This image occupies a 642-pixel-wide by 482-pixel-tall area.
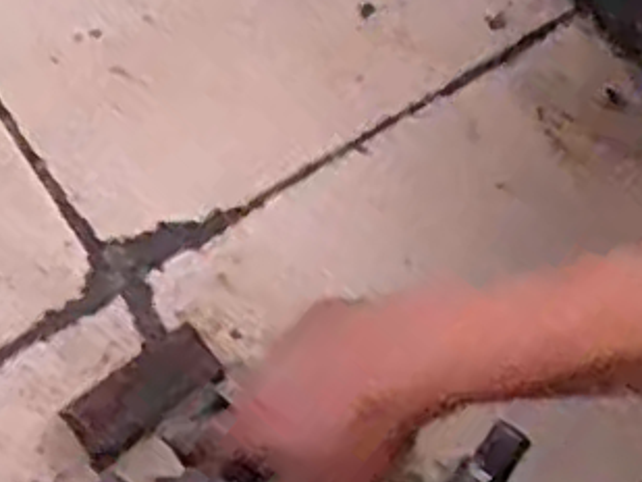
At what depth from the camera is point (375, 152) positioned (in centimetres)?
83.2

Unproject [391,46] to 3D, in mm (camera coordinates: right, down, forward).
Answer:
(52, -142, 879)

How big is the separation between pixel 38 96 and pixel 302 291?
0.805 feet

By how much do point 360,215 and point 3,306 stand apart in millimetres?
247

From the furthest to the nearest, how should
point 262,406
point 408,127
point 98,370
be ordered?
point 408,127
point 98,370
point 262,406

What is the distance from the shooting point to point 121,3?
34.66 inches

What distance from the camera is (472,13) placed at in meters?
0.878

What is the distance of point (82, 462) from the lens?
0.733 m

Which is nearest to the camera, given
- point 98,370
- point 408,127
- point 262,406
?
point 262,406

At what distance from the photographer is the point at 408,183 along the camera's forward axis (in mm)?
821

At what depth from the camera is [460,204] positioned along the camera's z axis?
81.6 centimetres

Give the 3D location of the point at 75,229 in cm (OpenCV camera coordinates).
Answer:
(-16.7, -0.8, 80.5)

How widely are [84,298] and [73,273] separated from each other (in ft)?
0.063

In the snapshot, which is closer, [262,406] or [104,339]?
[262,406]

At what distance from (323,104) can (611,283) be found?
0.481m

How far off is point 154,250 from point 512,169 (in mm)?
252

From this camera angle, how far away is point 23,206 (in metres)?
0.806

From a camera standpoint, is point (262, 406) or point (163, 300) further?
point (163, 300)

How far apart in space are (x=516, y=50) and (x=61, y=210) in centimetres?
34.4

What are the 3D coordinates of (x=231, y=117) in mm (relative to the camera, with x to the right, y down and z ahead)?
(-66, -91, 876)

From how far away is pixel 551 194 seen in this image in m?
0.823

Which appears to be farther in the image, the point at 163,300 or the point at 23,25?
the point at 23,25

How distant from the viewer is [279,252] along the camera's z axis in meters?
0.795
